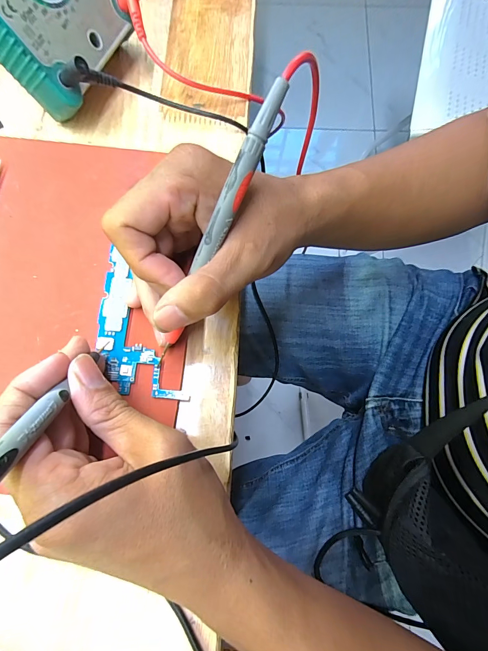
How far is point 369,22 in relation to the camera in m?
1.588

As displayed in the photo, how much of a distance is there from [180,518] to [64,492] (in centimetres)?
4.7

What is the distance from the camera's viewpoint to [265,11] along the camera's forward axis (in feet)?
5.016

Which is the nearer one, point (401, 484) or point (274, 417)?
point (401, 484)

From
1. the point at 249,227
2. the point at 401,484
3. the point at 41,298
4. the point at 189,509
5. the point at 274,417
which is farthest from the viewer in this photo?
the point at 274,417

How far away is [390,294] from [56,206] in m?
0.323

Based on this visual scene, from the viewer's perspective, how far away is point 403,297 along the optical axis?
37.0cm

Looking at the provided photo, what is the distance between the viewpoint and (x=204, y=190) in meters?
0.159

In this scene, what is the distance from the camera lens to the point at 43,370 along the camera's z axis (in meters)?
0.138

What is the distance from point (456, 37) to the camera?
77.3 centimetres

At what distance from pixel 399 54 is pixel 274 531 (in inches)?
74.73

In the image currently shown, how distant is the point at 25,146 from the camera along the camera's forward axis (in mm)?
251

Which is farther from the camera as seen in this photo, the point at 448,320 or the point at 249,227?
the point at 448,320

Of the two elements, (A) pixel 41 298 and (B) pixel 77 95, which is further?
(B) pixel 77 95

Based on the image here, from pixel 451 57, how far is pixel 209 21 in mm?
677

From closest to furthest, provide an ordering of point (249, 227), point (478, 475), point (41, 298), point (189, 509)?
point (189, 509), point (249, 227), point (41, 298), point (478, 475)

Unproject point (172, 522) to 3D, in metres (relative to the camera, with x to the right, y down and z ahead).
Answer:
(-0.029, 0.081, 0.122)

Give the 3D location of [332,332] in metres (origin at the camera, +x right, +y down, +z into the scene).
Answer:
(0.097, 0.012, 0.372)

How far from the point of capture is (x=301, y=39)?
1506mm

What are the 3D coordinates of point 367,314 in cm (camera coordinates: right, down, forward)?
(13.2, -0.7, 36.9)

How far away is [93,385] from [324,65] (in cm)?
167.1

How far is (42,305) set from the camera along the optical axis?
20.9 cm

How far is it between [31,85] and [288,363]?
0.333 m
